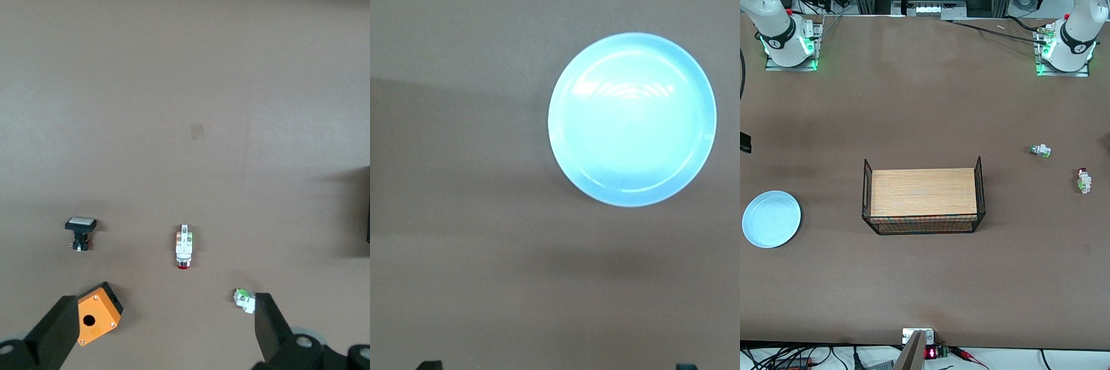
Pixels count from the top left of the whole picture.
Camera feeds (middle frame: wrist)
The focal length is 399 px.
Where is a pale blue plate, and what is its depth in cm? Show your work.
Pixel: (633, 118)
Edges: (632, 33), (632, 207)
Apparent size = 207 - 33 = 174 px
Physical size ~ 18.6 cm
Distance = focal length * physical size / apparent size = 399 * 18.6 / 174 = 42.7 cm
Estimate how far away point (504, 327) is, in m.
0.531
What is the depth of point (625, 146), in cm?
45.8
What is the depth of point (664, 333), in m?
0.524
